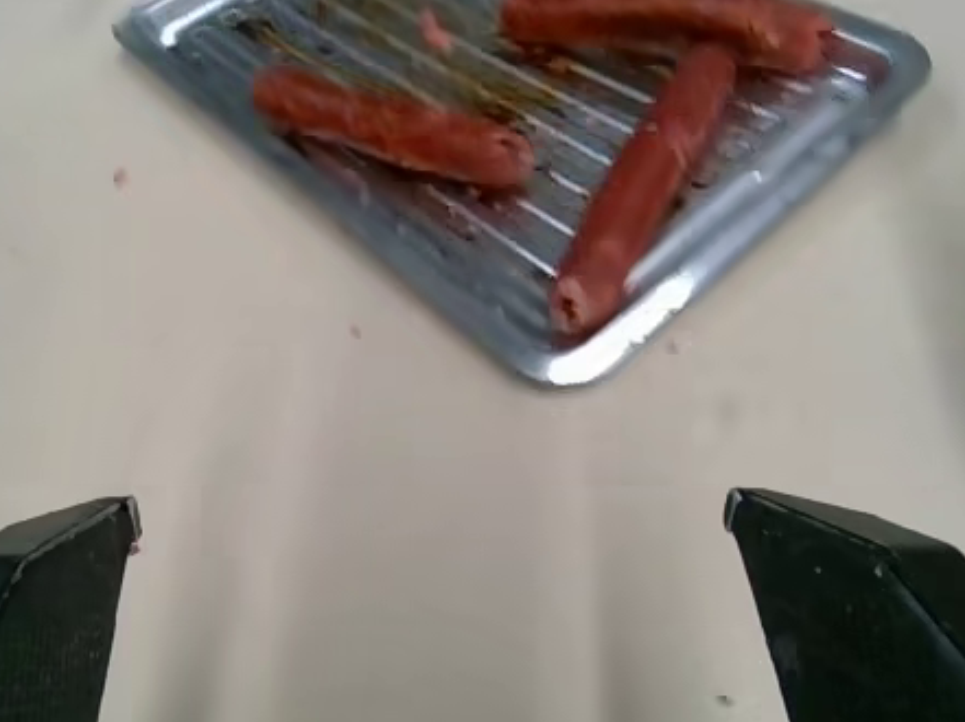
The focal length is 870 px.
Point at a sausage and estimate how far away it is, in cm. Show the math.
Pixel: (414, 134)
Edge pixels: (384, 160), (401, 97)
Span in pixels = sqrt((401 - 384)**2 + (160 - 97)**2) = 65 px
Real span ~ 1.9 cm
Depth = focal length * real span / span in pixels = 870 * 1.9 / 65 = 25.4 cm
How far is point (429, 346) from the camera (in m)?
0.22
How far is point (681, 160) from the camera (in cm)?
22.3
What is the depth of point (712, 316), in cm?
21.4
